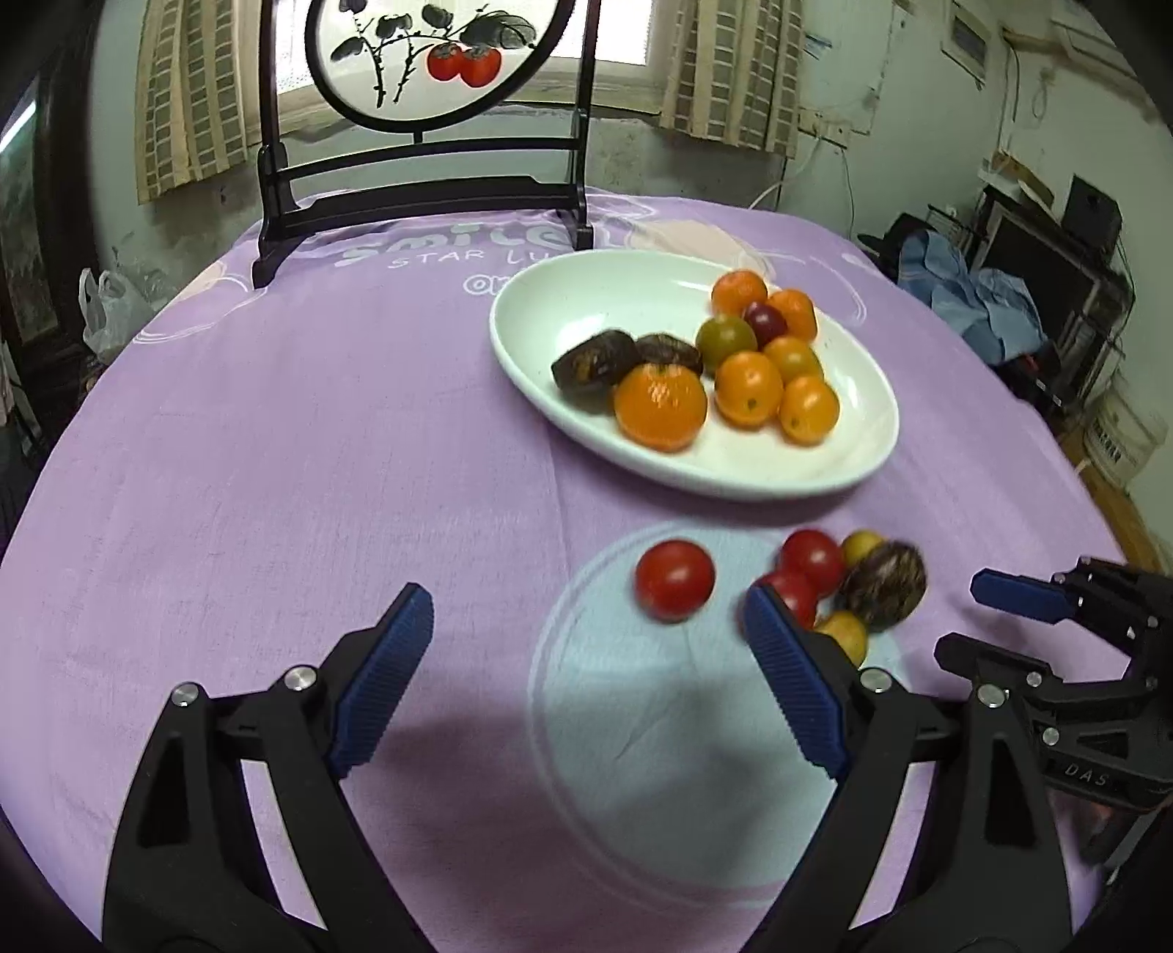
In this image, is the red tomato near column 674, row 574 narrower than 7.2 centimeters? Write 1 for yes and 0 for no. 1
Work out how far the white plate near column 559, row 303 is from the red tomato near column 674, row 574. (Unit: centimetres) 21.1
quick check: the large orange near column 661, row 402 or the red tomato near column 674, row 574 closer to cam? red tomato
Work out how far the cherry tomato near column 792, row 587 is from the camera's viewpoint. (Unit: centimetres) 14.9
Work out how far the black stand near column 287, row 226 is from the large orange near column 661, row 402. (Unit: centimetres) 47.2
